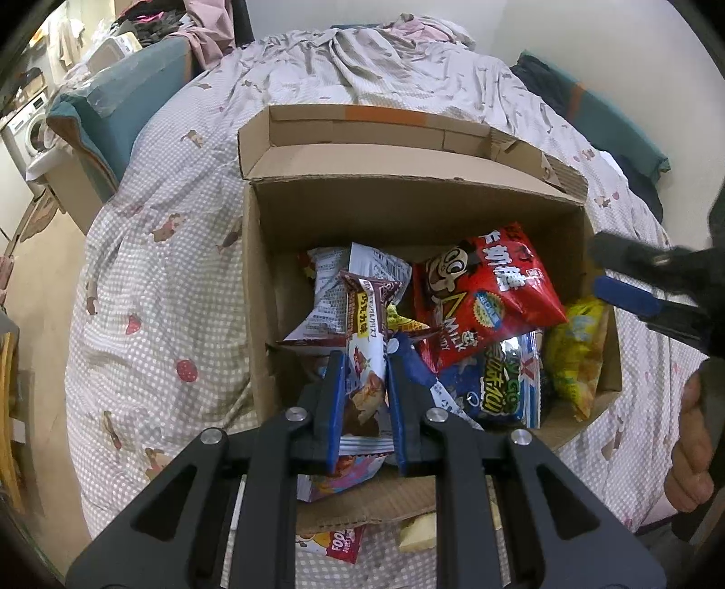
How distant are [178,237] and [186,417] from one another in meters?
0.197

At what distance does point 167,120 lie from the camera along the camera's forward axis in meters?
0.307

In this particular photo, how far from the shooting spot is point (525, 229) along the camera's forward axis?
0.763 ft

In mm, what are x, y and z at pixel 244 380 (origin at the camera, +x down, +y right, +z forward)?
(71, -94, 199)

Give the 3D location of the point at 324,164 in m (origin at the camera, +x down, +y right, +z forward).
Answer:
(-0.077, -0.024, 0.158)

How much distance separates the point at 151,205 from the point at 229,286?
0.188m

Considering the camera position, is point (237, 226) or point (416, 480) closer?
point (416, 480)

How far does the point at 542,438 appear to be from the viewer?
147 millimetres

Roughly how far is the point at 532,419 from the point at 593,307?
0.329 feet

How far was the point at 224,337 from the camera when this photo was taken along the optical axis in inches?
8.41

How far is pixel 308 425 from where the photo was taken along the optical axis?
0.075 meters

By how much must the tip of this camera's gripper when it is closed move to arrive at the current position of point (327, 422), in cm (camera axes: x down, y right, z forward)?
(0.4, -1.1, -5.4)

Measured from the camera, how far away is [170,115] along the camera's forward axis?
0.314 m

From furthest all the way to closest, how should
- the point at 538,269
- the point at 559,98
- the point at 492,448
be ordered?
1. the point at 559,98
2. the point at 538,269
3. the point at 492,448

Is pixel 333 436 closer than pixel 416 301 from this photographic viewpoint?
Yes

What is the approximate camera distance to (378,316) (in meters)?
0.145

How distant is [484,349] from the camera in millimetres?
174

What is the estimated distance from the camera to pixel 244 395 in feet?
0.643

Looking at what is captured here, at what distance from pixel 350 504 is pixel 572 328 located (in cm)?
19.9

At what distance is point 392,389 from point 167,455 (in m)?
0.188

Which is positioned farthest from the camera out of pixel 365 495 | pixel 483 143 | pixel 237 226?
pixel 483 143

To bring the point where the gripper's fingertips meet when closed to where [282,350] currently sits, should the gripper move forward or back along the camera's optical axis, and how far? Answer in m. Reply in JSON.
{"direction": "forward", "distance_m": 0.046}

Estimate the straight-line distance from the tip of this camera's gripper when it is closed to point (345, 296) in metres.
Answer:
0.055

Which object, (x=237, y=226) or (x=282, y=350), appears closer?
(x=282, y=350)

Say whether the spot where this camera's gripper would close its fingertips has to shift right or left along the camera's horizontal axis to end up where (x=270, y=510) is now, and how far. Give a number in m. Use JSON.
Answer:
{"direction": "left", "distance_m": 0.019}

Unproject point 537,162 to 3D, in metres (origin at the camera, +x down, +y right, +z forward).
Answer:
(-0.144, 0.195, 0.246)

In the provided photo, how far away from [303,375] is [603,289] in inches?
8.90
